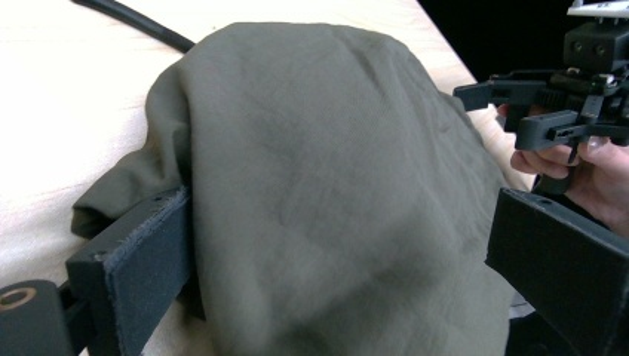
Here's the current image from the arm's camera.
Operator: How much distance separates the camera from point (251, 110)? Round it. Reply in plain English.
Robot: 10 cm.
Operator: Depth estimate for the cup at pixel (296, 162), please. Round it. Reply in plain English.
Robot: I can't find the cup in this picture.
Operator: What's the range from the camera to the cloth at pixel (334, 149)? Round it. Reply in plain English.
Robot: The cloth at pixel (334, 149) sits about 11 cm away.
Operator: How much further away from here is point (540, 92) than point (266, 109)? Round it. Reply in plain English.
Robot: Depth difference is 18 cm.
